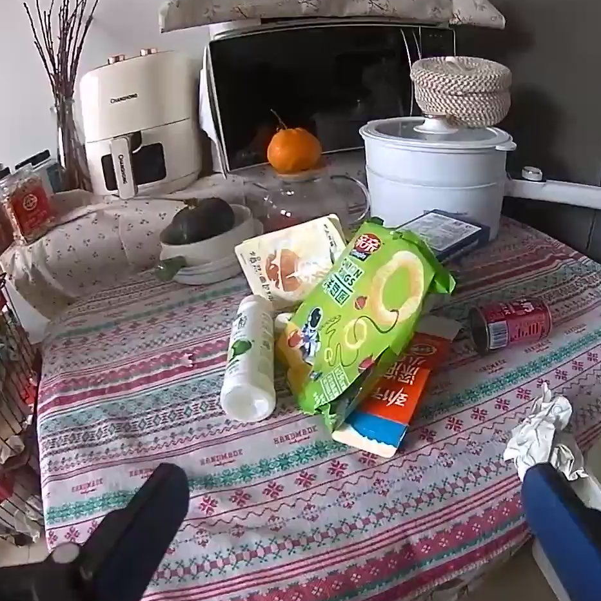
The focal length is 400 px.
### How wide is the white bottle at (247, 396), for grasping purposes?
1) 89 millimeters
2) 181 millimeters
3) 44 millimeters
3)

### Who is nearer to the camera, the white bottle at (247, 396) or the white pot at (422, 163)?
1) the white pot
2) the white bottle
2)

